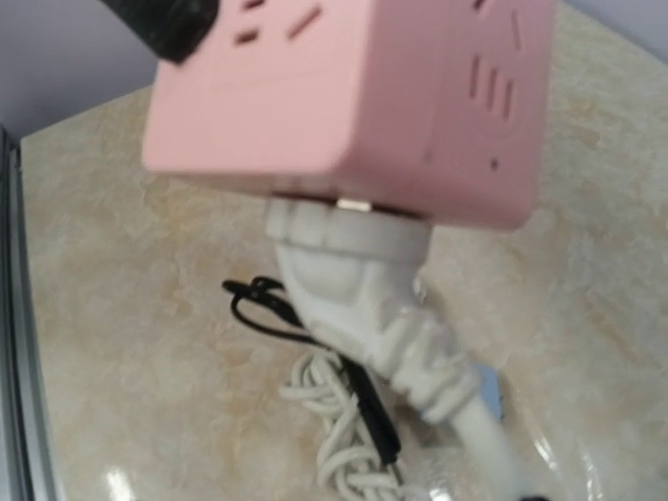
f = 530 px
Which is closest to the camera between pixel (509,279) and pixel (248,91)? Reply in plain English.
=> Pixel (248,91) is nearer the lens.
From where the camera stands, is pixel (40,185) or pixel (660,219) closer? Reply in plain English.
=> Pixel (660,219) is nearer the lens.
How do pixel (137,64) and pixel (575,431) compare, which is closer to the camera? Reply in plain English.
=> That's pixel (575,431).
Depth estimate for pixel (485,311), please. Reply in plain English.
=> It's 14.4 inches away.
